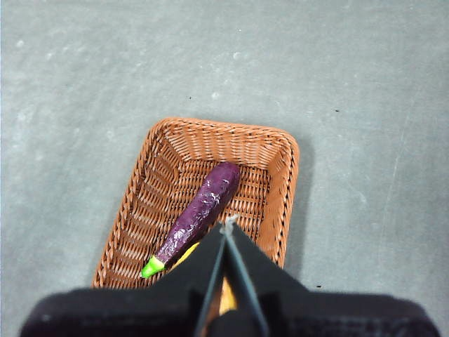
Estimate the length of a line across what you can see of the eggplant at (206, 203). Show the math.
True size ≈ 14.8 cm
Endpoints: (162, 269), (234, 164)
Apparent size = sqrt((234 - 162)^2 + (269 - 164)^2) = 127 px
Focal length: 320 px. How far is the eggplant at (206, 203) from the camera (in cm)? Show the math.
Depth = focal length * true size / apparent size = 320 * 14.8 / 127 = 37.3 cm
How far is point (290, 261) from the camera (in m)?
0.383
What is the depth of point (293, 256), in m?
0.384
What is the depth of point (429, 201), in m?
0.391
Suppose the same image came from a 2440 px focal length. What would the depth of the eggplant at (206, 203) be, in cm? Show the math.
Depth = focal length * true size / apparent size = 2440 * 14.8 / 127 = 284.3 cm
